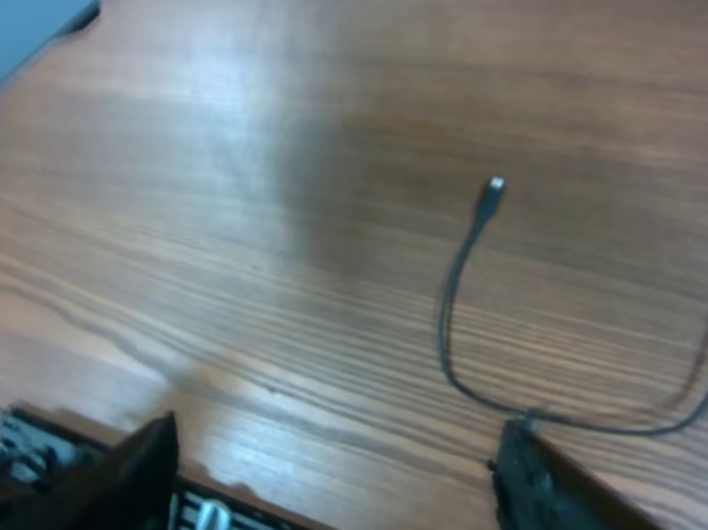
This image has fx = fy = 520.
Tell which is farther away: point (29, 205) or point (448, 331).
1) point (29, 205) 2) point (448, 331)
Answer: 1) point (29, 205)
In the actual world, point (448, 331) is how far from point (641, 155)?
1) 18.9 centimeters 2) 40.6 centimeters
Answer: 1) 18.9 centimeters
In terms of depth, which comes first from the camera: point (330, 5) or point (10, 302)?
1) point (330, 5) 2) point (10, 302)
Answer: 1) point (330, 5)
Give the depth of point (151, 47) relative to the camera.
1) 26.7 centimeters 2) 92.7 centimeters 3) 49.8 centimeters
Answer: 3) 49.8 centimeters
